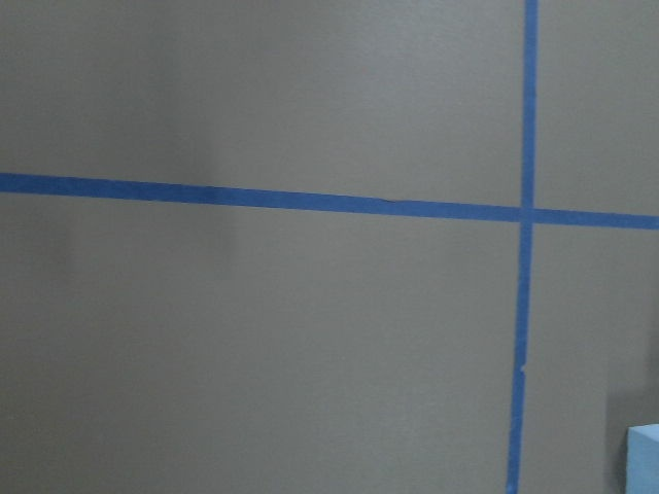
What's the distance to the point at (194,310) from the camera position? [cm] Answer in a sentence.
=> The point at (194,310) sits about 27.6cm away.
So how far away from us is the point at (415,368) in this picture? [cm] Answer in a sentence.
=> It's 31.0cm away.
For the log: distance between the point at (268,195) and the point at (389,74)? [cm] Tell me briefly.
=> 10.7cm or so.
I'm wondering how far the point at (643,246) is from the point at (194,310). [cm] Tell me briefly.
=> About 31.6cm.
